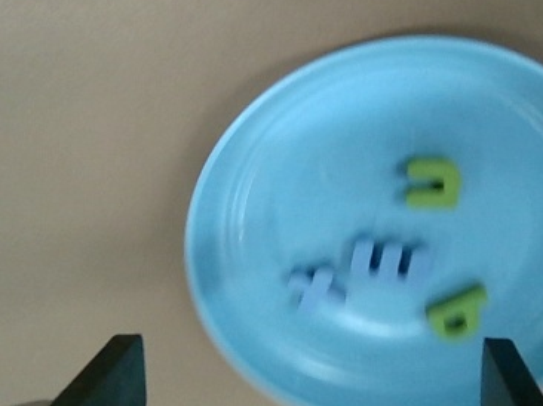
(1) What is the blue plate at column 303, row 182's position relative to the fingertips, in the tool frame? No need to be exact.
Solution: 1 cm to the left / 4 cm up / 10 cm forward.
